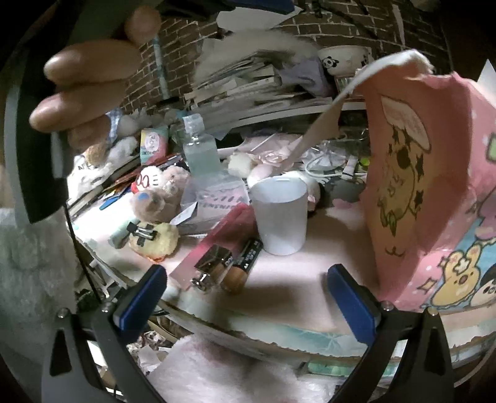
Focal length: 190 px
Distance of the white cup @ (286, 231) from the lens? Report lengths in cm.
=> It's 13.6 centimetres away.
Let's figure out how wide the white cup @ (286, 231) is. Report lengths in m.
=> It's about 0.038 metres across.
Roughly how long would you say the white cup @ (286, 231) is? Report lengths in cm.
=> It's about 6.2 centimetres long.
